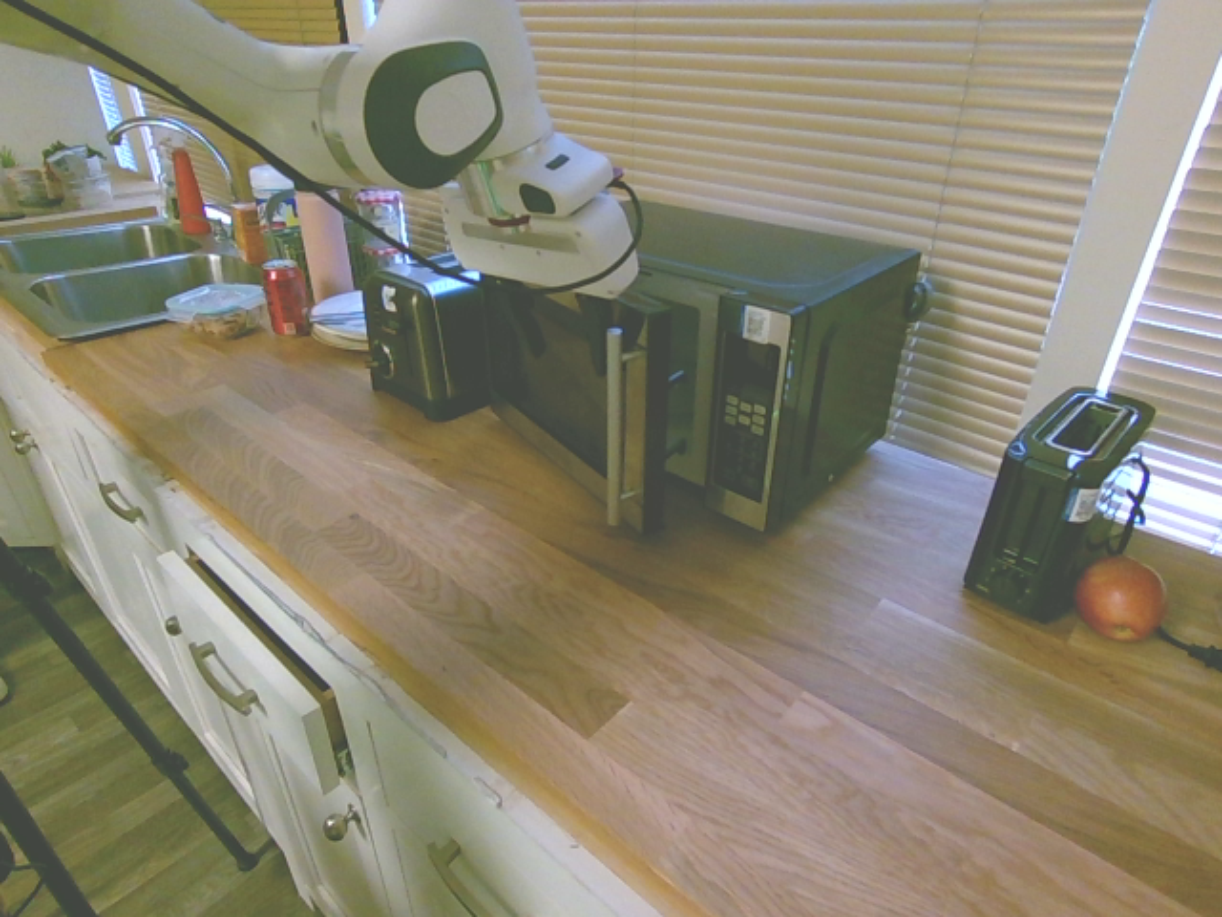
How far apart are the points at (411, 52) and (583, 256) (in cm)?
19.0
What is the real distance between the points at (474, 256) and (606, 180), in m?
0.17
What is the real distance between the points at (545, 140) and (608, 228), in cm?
8.1
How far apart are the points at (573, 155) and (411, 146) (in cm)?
14.5
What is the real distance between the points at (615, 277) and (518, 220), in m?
0.09
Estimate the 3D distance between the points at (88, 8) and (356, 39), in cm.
17.6
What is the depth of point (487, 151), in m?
0.56
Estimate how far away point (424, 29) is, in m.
0.48
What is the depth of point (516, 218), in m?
0.61
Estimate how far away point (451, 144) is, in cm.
49.5
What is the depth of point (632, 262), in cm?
60.8
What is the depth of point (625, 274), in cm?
60.4
